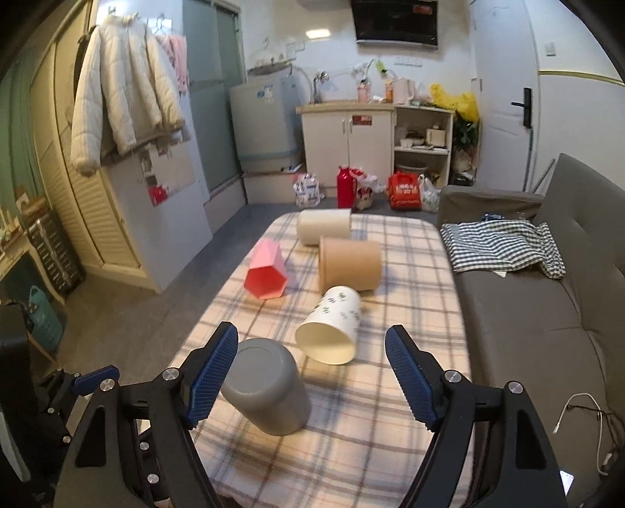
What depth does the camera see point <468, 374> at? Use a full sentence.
Relative to the camera, point <468, 374> sits at a depth of 9.1 in.
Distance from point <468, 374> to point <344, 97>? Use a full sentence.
The real-world distance between point <344, 97> and point <468, 374> is approximately 90.0 in.
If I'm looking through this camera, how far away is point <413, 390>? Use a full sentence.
The distance from the camera to point <413, 390> is 2.8 in.
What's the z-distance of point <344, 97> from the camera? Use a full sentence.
Point <344, 97> sits 71.6 in from the camera.
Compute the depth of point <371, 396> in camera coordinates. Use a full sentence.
The distance between the camera and point <371, 396> comes out to 9.3 in.
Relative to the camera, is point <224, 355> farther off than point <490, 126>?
Nope.
